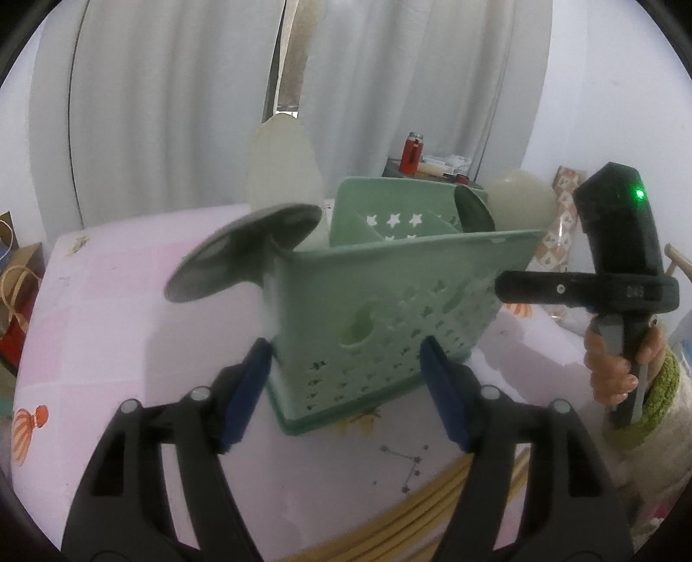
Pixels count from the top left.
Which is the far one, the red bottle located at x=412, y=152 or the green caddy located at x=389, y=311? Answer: the red bottle
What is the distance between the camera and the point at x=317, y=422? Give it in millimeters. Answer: 158 mm
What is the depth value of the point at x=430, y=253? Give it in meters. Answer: 0.095 m
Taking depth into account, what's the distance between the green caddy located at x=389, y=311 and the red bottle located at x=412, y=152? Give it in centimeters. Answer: 118.0 cm
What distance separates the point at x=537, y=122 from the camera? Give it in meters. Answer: 1.132 m
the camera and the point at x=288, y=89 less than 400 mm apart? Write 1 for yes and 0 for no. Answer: 0
